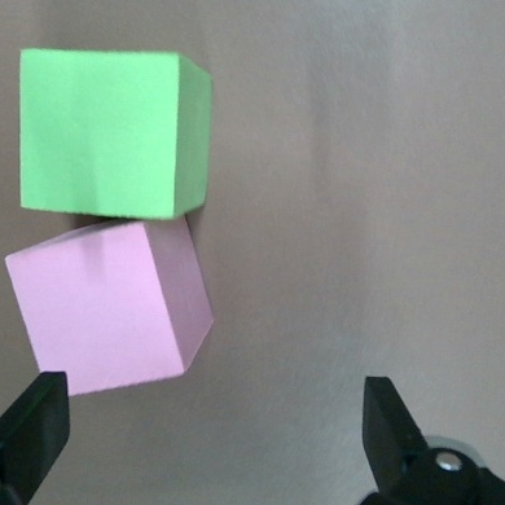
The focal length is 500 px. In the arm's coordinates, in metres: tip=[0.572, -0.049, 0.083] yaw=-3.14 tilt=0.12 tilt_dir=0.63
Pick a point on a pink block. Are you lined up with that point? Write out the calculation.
Pink block: pixel (109, 307)
Going straight down, the gripper lands at: (245, 306)
Gap right in the picture ~ -0.048 m
Gap up in the picture ~ 0.019 m
Picture right, in the arm's axes = (cos(yaw), sin(yaw)) = (cos(-3.14), sin(-3.14)) = (-1.000, -0.002)
Picture up, in the arm's axes = (-sin(yaw), cos(yaw)) = (0.002, -1.000)
Move = gap right * picture right + gap up * picture up = -0.048 * (-1.000, -0.002) + 0.019 * (0.002, -1.000) = (0.048, -0.019) m
Goal = tip + move = (0.572, -0.049) + (0.048, -0.019) = (0.620, -0.068) m
Length of the move = sqrt(0.048**2 + (-0.019)**2) = 0.052 m
Lined up (within 0.02 m)? 0.052 >= 0.02, so no
